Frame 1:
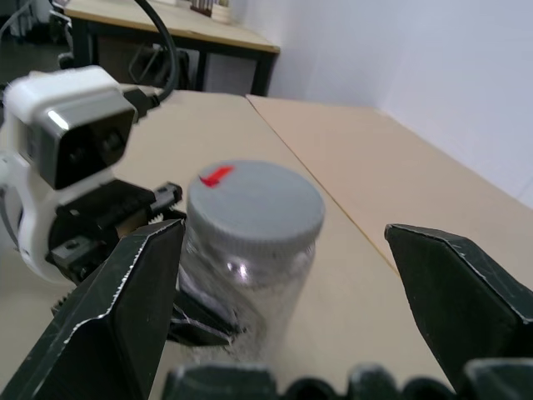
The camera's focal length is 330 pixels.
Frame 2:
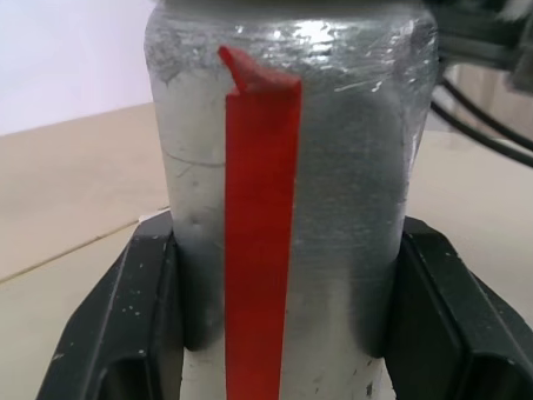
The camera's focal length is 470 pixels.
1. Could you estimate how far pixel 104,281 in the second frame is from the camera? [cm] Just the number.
7.0
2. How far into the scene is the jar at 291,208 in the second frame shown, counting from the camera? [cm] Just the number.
6.4
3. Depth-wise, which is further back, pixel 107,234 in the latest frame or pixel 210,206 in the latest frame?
pixel 107,234 in the latest frame
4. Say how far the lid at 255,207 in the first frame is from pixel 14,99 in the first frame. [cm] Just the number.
10.0
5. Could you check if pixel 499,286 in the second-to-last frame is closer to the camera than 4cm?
No.
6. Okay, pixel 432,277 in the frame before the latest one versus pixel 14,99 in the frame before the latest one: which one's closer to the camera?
pixel 432,277 in the frame before the latest one
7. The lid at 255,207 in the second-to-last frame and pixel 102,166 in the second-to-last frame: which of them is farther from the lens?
pixel 102,166 in the second-to-last frame
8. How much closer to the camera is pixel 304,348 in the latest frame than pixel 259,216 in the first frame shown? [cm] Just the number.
3.6
